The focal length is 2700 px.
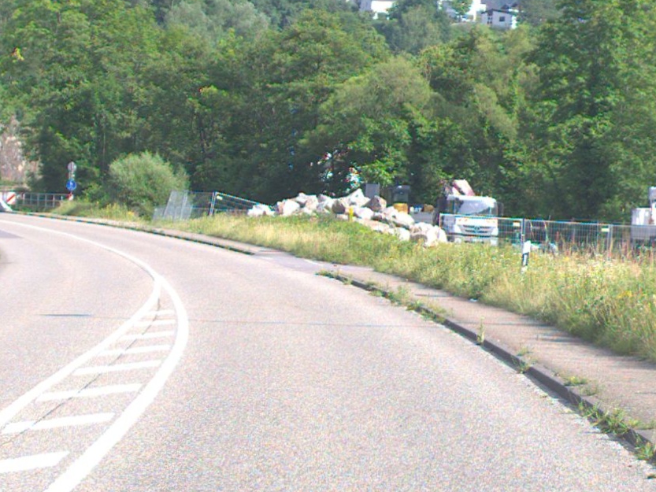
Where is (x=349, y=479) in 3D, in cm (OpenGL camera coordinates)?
(13, -139, -1615)

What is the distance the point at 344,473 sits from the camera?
54.3ft

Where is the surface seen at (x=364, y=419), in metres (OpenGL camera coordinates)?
(0.28, -1.34, -20.84)

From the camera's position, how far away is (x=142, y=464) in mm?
17211

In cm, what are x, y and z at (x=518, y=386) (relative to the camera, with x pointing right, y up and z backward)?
(176, -129, -2490)

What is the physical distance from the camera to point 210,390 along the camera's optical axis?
24.5 meters

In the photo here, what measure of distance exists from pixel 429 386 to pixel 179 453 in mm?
7492

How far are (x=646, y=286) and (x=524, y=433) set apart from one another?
44.2 feet

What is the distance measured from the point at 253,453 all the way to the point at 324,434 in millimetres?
1659

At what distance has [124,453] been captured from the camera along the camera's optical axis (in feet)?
58.3

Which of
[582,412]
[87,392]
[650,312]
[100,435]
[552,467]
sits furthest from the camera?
[650,312]

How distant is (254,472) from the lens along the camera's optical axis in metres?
16.7

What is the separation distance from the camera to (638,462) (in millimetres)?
17475

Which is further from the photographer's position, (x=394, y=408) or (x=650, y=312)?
(x=650, y=312)

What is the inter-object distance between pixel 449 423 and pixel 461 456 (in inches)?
109

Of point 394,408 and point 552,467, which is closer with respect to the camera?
point 552,467

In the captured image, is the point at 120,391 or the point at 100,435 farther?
the point at 120,391

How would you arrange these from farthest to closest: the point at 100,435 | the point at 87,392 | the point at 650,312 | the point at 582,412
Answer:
1. the point at 650,312
2. the point at 87,392
3. the point at 582,412
4. the point at 100,435

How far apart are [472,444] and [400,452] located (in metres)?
0.95

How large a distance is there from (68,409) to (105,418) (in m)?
1.05

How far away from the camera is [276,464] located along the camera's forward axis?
56.1ft

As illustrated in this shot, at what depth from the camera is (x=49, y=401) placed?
23066mm

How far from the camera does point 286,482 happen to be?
15984 mm
